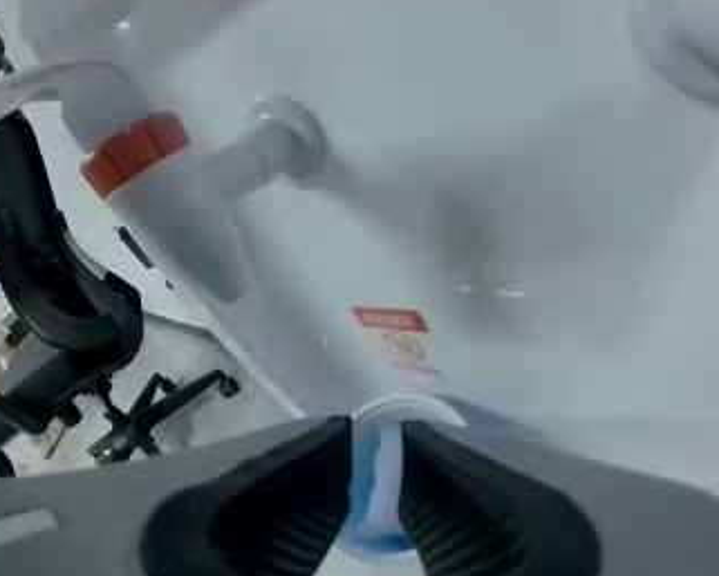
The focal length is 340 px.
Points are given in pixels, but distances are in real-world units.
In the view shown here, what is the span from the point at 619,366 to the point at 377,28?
11.1cm

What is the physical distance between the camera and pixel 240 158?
8.3cm

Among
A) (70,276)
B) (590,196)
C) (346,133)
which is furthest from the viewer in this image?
(70,276)

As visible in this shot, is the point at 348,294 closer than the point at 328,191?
No

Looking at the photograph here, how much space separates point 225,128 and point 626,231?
0.12 m

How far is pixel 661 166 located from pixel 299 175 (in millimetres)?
95

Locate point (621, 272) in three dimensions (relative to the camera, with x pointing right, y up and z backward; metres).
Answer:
(0.061, 0.003, -0.067)

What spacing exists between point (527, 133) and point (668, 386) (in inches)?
3.48

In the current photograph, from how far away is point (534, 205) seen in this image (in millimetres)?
69

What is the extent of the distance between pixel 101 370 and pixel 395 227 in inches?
35.78

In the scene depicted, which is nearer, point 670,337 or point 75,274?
point 670,337

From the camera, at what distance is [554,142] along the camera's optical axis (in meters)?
0.06

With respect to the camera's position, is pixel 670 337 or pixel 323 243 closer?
pixel 670 337

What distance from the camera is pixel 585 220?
0.212 feet

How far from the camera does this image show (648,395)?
8.6cm

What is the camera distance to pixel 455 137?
0.224ft

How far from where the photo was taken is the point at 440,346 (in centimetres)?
12.7

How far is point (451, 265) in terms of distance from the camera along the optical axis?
96 millimetres

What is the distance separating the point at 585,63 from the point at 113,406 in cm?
115.9

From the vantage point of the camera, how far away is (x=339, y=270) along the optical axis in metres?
0.13

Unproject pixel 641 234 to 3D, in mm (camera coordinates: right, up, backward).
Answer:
(60, 10, -59)

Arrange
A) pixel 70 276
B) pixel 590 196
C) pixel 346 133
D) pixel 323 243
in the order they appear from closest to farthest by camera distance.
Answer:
pixel 590 196 < pixel 346 133 < pixel 323 243 < pixel 70 276

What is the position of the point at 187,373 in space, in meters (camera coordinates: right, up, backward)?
(-0.700, -0.354, -1.298)
